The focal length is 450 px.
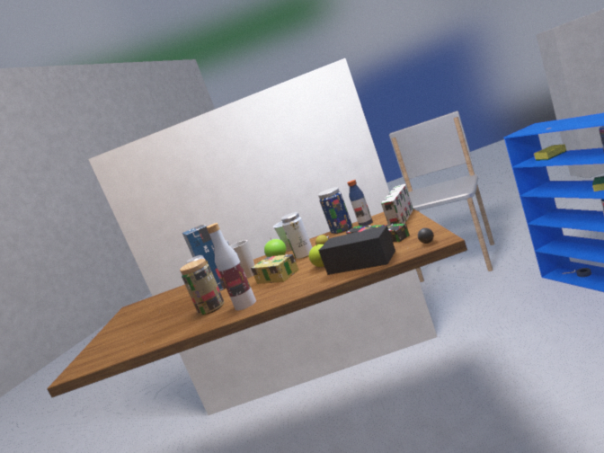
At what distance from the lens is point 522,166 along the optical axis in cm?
204.7

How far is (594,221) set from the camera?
1.924m

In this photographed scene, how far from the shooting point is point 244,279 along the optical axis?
1.161 metres

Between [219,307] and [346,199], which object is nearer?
[219,307]

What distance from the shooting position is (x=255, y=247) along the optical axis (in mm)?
1934

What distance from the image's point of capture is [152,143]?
1.826m

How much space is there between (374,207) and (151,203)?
0.945 meters

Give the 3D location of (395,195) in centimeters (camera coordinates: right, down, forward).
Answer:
(28.3, -9.3, 136.3)

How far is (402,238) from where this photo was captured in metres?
1.227

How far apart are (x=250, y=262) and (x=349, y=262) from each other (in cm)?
39.3

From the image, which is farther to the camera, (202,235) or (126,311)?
(126,311)

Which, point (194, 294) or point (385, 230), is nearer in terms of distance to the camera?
point (385, 230)

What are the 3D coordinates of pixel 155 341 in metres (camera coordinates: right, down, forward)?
(-0.382, 0.302, 1.161)

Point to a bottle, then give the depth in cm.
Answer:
(359, 204), 148.4 cm

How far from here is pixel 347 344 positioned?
204.4 cm

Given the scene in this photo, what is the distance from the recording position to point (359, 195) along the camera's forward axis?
147.9 cm

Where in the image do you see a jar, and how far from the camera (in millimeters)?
[201, 287], 1200 millimeters

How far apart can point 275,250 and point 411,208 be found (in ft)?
1.510

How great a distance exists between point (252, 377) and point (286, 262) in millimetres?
1009

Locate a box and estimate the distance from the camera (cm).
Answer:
(275, 269), 125.1 cm
